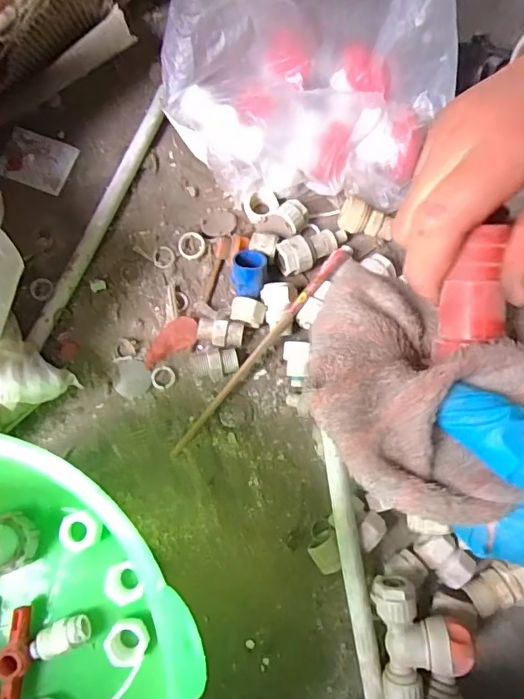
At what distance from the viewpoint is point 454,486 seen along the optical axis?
179mm

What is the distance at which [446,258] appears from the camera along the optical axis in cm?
18.7

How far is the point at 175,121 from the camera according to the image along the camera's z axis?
43.3 centimetres

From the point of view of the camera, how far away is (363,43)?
1.353 feet

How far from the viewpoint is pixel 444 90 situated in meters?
0.433

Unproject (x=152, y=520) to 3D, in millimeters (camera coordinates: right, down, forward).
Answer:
(-91, 143, 415)

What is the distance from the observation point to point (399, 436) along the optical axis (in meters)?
0.178

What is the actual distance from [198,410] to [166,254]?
0.488ft

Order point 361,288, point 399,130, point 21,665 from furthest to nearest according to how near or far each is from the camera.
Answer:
point 399,130, point 21,665, point 361,288

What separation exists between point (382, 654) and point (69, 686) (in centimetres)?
24.5

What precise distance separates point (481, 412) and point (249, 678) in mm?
338

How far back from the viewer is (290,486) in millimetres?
423

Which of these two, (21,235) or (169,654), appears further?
(21,235)

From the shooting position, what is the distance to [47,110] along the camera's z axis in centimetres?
48.1

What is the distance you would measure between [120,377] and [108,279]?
93 mm

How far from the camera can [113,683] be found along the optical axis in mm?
389

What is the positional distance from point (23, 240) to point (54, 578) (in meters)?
0.301

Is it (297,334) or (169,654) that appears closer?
(169,654)

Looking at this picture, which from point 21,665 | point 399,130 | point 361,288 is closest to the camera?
point 361,288

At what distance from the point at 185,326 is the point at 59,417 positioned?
0.135m

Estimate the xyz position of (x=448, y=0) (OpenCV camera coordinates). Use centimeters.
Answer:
(14.4, -26.9, 38.3)

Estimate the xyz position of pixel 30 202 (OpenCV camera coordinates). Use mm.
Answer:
(-223, -142, 478)

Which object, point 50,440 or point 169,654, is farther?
point 50,440
